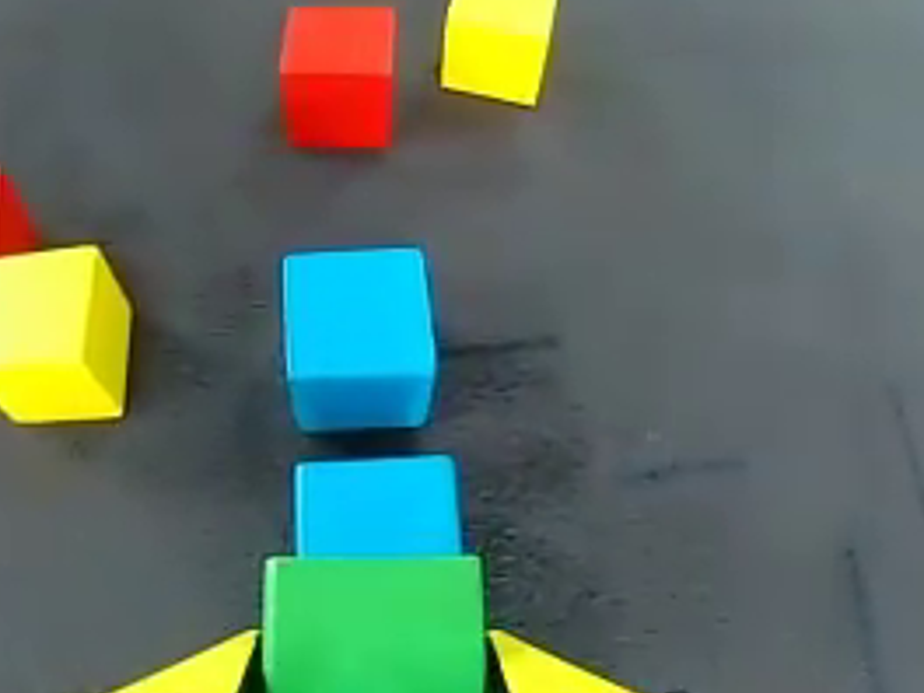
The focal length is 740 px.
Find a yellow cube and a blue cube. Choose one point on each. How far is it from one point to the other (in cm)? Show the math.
Yellow cube: pixel (498, 12), depth ≈ 19.7 cm
Blue cube: pixel (358, 309), depth ≈ 15.1 cm
Gap in the image plane ≈ 10.0 cm
Depth gap = 19.7 − 15.1 = 4.6 cm
Total distance = √(gap in the image plane² + depth gap²) = √(10.0² + 4.6²) = 11.0 cm
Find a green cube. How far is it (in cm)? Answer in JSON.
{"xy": [372, 642], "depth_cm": 9.2}
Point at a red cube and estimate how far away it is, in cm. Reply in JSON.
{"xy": [334, 68], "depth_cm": 18.3}
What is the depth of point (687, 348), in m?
0.183
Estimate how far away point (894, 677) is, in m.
0.145
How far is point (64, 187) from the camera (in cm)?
20.1
